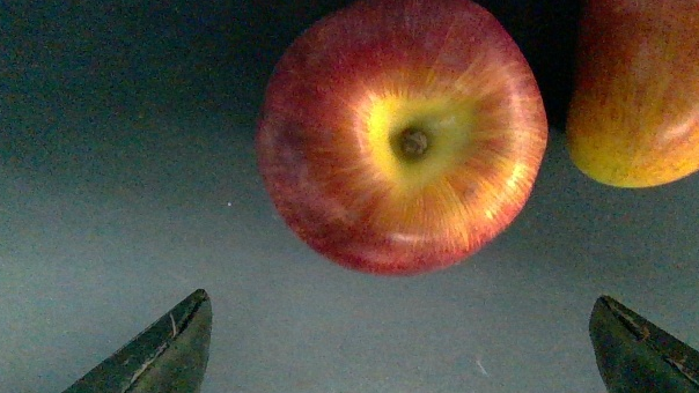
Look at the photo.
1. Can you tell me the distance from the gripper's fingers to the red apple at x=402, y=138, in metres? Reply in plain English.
Measured at the fingertips, my distance to the red apple at x=402, y=138 is 0.042 metres.
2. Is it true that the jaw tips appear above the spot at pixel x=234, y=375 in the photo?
Yes.
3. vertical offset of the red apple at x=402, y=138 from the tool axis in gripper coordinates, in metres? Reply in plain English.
For the arm to point straight at the red apple at x=402, y=138, its up/down shift in the gripper's own frame is 0.027 metres up.
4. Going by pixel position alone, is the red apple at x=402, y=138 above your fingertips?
Yes.
